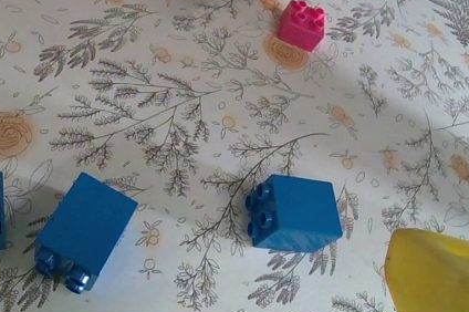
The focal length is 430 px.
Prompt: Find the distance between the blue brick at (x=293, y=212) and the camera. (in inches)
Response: I'd estimate 8.9 in.

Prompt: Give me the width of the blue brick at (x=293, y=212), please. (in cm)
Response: Roughly 5.0 cm.

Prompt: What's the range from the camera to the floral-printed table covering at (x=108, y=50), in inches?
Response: 11.7 in from the camera.

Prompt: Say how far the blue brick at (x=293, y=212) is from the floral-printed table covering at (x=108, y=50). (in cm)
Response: Around 15.9 cm, point to point.

